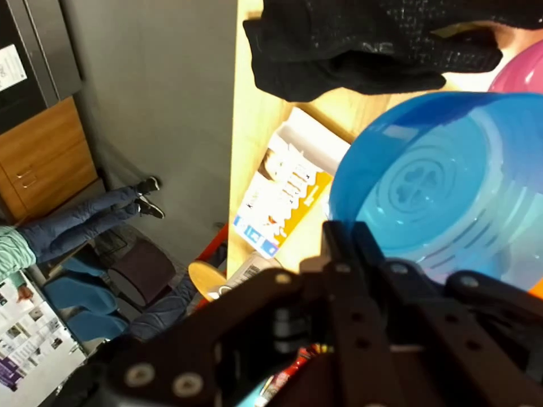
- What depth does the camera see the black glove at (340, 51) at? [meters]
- ~0.314 m
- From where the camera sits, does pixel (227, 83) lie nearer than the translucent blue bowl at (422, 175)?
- no
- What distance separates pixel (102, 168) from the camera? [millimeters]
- ~3661 mm
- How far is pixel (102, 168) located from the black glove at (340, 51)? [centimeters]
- ~369.1 cm
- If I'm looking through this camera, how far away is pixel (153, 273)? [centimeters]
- ~440.4 cm
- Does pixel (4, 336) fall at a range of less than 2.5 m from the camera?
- no
